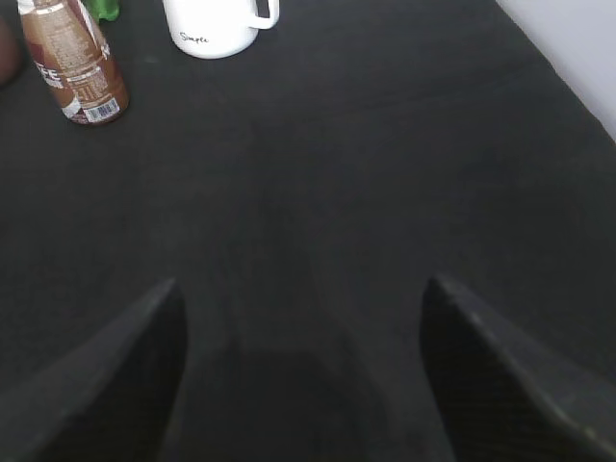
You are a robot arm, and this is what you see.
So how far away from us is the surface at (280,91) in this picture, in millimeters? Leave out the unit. 403
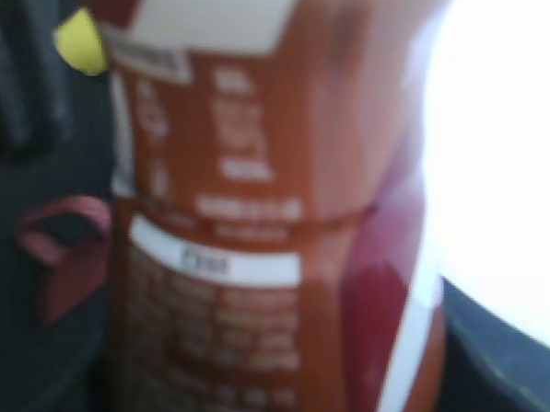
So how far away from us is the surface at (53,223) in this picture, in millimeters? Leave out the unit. 293
